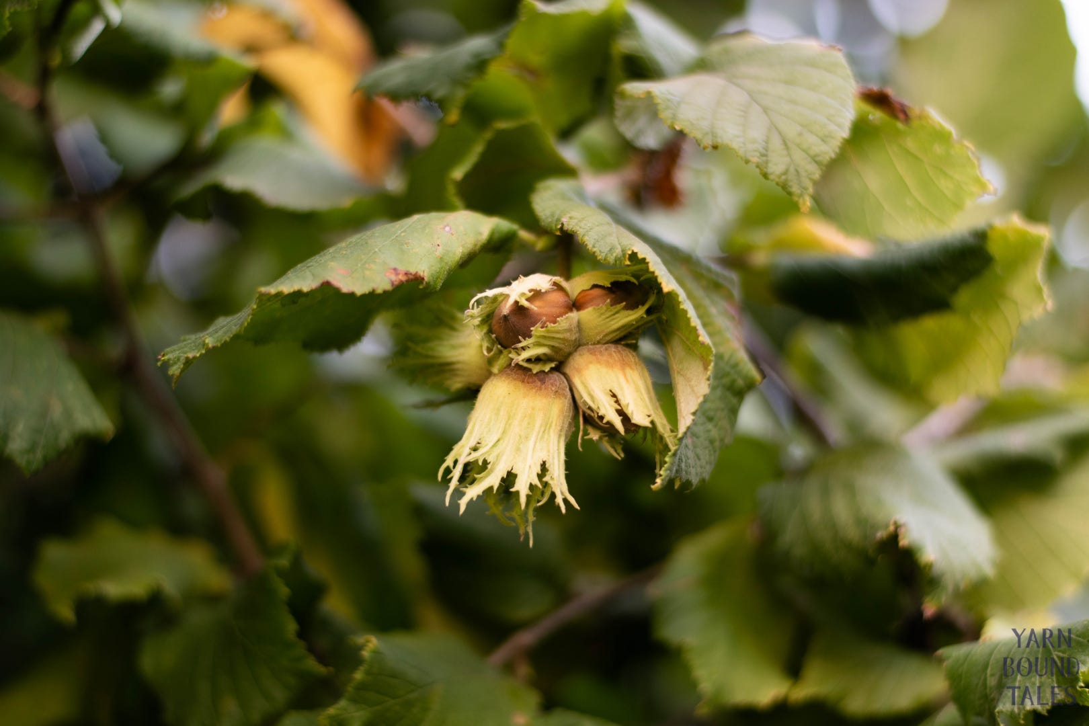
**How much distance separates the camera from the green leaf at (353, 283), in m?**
about 0.196m

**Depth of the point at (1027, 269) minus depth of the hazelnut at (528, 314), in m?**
about 0.049m

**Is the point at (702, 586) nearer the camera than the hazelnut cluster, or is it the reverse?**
the hazelnut cluster

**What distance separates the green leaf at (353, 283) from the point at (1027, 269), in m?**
about 0.155m

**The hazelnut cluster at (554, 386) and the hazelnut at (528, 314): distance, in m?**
about 0.014m

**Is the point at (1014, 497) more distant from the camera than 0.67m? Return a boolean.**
false

